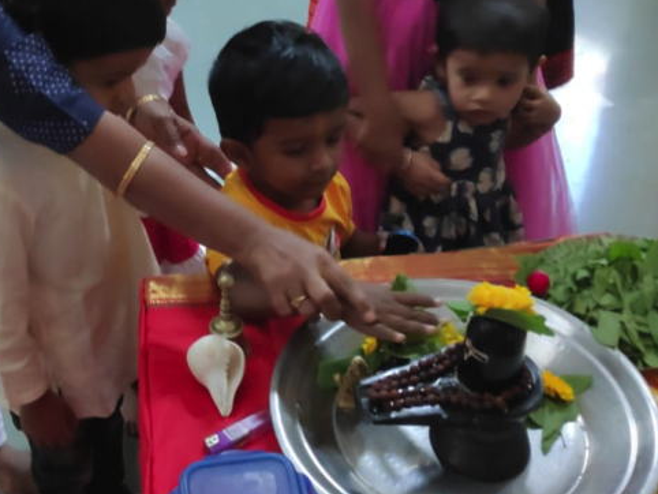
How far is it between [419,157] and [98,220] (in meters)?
0.47

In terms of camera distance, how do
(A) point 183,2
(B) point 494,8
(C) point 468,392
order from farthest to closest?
(A) point 183,2 → (B) point 494,8 → (C) point 468,392

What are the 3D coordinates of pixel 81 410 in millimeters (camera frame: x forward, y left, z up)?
(1125, 312, -205)

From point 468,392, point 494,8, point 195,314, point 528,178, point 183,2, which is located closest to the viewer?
point 468,392

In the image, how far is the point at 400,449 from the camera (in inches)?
31.0

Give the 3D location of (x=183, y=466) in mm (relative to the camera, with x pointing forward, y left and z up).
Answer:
(759, 122, -183)

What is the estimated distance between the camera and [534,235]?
1450 mm

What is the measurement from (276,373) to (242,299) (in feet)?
0.35

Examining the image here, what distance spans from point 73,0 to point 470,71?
0.55 metres

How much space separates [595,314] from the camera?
92cm

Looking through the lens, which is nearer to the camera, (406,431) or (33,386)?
(406,431)

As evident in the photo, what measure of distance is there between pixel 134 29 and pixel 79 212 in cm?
21

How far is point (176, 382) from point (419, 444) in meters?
0.23

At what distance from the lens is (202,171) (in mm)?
1250

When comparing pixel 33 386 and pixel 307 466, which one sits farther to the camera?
pixel 33 386

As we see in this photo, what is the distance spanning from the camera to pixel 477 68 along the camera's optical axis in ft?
3.97

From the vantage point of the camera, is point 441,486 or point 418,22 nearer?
point 441,486

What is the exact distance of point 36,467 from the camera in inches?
48.1

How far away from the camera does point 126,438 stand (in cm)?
160

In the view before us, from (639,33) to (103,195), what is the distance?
2.50 metres

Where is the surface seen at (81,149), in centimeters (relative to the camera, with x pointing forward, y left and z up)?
(83, 23, 9)

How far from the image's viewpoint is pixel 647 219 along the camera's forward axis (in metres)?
2.21

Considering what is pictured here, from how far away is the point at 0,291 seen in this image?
3.18 ft
